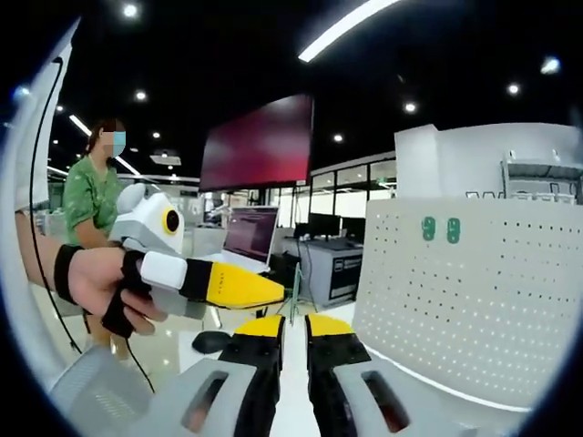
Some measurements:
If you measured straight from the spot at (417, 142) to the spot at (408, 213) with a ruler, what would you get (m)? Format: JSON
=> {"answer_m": 2.667}
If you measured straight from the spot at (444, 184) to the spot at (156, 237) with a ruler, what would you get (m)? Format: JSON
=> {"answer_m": 2.920}
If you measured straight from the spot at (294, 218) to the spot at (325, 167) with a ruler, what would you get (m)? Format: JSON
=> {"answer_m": 1.669}
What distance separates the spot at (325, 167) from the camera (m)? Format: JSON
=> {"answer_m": 5.021}
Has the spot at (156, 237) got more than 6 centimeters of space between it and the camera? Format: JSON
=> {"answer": true}
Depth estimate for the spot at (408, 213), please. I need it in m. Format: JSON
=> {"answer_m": 0.339}
